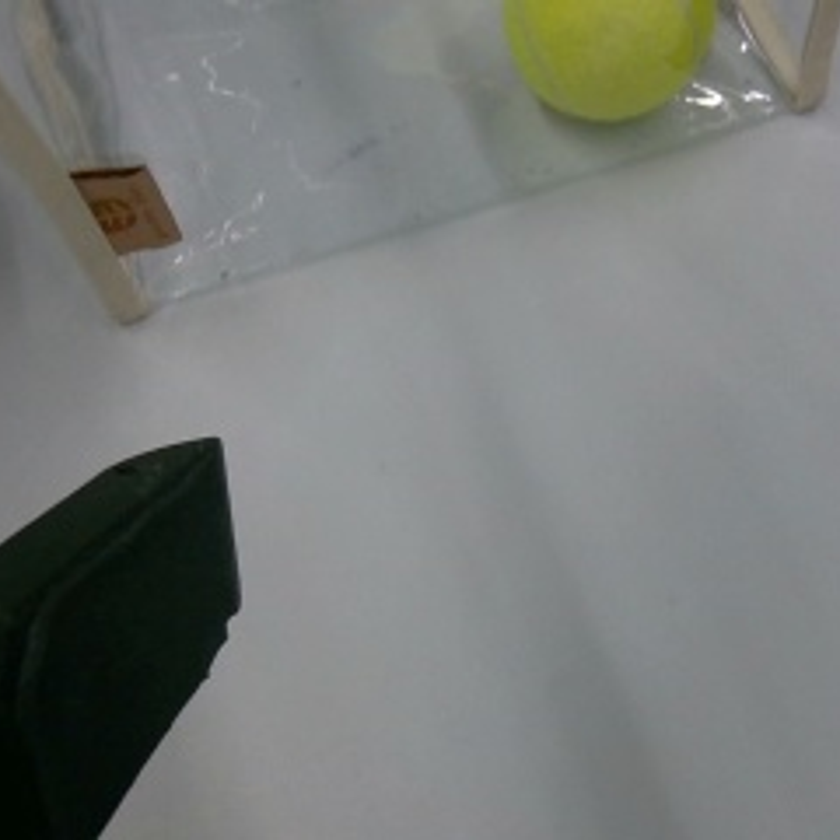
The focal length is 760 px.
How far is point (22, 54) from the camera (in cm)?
26.5
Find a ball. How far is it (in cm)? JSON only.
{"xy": [603, 54], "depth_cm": 22.4}
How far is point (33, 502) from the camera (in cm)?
21.3
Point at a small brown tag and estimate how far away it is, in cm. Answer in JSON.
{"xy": [124, 211], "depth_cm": 19.6}
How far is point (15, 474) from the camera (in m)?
0.215
